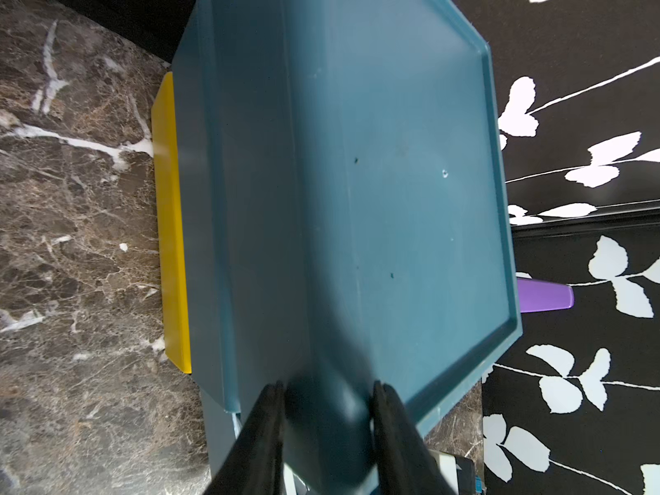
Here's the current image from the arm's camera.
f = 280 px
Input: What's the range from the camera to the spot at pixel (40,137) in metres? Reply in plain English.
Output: The range from the camera to the spot at pixel (40,137) is 0.21 m.
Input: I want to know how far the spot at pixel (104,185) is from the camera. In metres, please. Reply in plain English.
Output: The spot at pixel (104,185) sits 0.23 m from the camera.
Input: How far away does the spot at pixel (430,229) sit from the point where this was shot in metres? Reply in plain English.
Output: The spot at pixel (430,229) lies at roughly 0.13 m from the camera.
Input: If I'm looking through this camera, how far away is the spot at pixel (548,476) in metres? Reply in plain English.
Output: The distance from the camera to the spot at pixel (548,476) is 0.63 m.
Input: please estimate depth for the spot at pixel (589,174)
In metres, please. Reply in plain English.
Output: The distance from the camera to the spot at pixel (589,174) is 0.46 m.
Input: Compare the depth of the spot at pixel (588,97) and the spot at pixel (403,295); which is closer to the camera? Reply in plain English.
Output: In the comparison between the spot at pixel (588,97) and the spot at pixel (403,295), the closer to the camera is the spot at pixel (403,295).
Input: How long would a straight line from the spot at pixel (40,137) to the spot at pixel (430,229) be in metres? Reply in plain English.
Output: The actual distance between the spot at pixel (40,137) and the spot at pixel (430,229) is close to 0.28 m.
